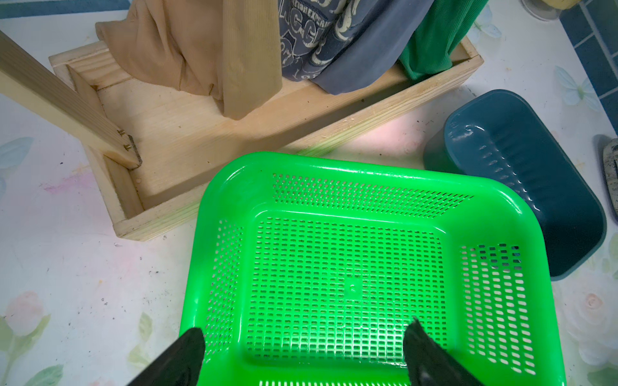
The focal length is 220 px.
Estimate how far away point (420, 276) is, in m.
0.313
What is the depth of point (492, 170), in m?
0.360
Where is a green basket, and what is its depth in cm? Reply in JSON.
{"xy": [234, 174], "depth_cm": 21.8}
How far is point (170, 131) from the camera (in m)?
0.313
